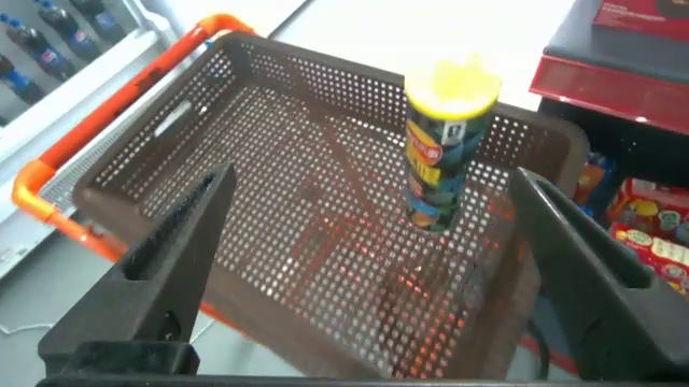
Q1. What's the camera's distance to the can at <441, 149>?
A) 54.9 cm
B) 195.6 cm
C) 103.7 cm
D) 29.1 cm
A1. D

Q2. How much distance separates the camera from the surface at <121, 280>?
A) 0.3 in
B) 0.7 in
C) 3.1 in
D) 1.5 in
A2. C

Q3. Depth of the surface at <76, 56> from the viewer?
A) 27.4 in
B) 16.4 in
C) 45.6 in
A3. C

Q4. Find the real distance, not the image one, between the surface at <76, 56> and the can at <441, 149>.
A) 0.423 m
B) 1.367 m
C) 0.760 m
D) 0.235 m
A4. B

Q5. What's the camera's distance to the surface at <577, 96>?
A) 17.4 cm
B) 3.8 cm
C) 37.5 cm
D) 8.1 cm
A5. C

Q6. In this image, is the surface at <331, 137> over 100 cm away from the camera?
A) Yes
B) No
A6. B

